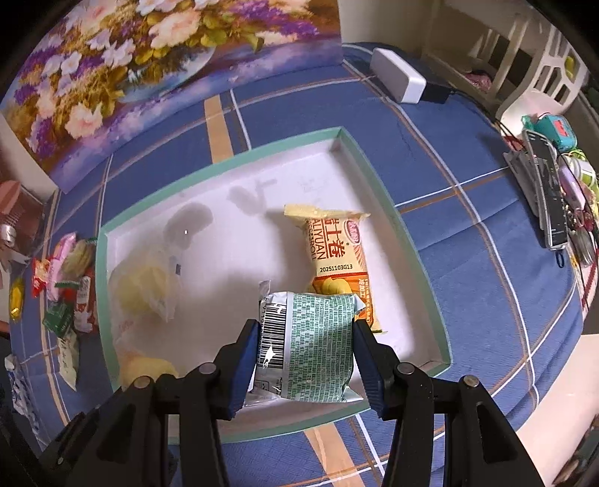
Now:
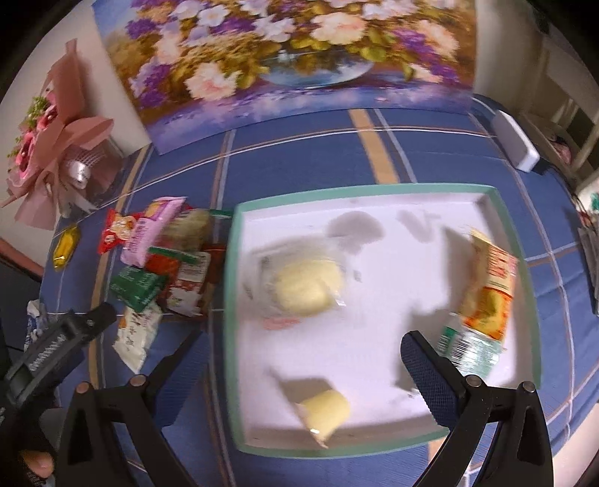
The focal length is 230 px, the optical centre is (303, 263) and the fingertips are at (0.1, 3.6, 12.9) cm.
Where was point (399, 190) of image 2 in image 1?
[224, 168]
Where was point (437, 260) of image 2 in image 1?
[267, 231]
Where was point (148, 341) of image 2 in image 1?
[75, 360]
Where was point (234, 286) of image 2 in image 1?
[102, 301]
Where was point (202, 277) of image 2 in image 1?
[87, 298]
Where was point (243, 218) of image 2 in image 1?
[107, 239]
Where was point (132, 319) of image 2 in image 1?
[61, 345]
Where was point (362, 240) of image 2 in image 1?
[193, 231]
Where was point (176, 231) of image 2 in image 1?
[68, 265]
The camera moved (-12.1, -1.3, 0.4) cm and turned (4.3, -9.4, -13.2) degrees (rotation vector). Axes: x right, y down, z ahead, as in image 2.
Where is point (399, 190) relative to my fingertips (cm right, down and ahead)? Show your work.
Same point in image 1: (224, 168)
Lens distortion: too large to triangulate
Depth by eye: about 20.7 cm
Right of the camera: about 9.6 cm
Down from the camera: about -7.3 cm
From the fingertips = (right, down, depth) - fingertips = (9.6, -7.3, 20.7) - (0.1, 3.6, 12.9) = (9.5, -10.9, 7.8) cm
Between the fingers? no
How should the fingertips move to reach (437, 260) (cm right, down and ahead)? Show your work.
Same point in image 1: (267, 231)
Lens distortion: too large to triangulate
Depth by eye: about 19.6 cm
Right of the camera: about 13.0 cm
Down from the camera: about -0.3 cm
From the fingertips = (right, down, depth) - fingertips = (13.0, -0.3, 19.6) - (0.1, 3.6, 12.9) = (12.9, -3.9, 6.7) cm
Between the fingers? no
